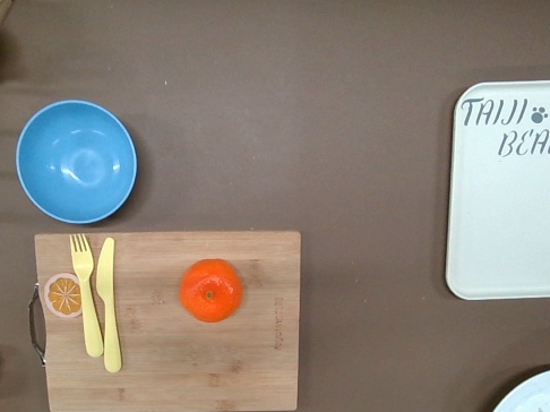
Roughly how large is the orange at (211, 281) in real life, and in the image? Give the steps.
Real size ≈ 7.2 cm
Opposite edges: (211, 259), (211, 322)
Size in the image = 322 - 259 = 63 px
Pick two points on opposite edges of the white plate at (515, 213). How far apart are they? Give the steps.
Real size ≈ 26.3 cm
Opposite edges: (513, 83), (513, 297)
Size in the image = 297 - 83 = 214 px
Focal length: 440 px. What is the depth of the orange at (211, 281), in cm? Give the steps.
Depth = focal length * real size / size in the image = 440 * 7.2 / 63 = 50.3 cm
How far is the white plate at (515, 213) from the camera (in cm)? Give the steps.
Depth = focal length * real size / size in the image = 440 * 26.3 / 214 = 54.1 cm
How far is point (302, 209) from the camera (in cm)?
54.7
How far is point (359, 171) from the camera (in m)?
0.539
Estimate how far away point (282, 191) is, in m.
0.544
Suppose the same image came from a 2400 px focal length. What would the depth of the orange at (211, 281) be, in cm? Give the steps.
Depth = focal length * real size / size in the image = 2400 * 7.2 / 63 = 274.3 cm
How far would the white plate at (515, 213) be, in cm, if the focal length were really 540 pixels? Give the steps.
Depth = focal length * real size / size in the image = 540 * 26.3 / 214 = 66.4 cm
